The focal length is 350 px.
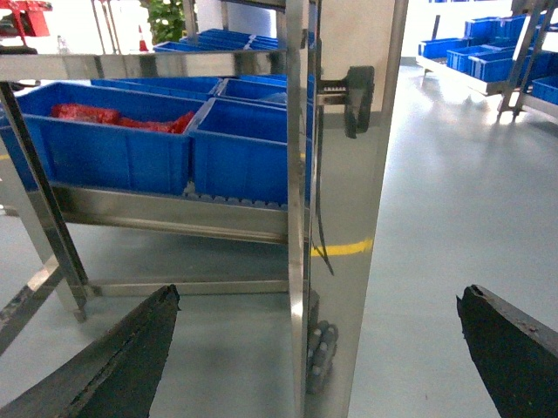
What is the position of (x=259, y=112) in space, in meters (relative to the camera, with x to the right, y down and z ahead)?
(-0.084, -0.339, 1.135)

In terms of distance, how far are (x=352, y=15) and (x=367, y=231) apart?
0.11m

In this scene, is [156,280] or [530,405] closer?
[530,405]

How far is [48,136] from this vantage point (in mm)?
820

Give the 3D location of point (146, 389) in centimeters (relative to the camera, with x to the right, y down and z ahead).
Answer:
(-3.3, 4.2, 8.2)

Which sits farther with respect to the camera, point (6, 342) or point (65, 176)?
point (65, 176)

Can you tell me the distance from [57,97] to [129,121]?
0.719 feet

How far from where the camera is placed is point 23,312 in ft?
2.32

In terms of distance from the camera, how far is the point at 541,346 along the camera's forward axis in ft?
0.24

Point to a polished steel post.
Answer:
(344, 219)

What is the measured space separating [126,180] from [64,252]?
227mm

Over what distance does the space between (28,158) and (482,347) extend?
88.5cm

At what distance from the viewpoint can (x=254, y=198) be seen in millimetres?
943

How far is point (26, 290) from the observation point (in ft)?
2.43

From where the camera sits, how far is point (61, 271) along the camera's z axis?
0.82 meters

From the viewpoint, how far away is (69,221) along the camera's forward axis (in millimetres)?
893

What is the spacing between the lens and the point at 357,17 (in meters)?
0.14

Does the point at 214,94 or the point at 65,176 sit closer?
the point at 65,176
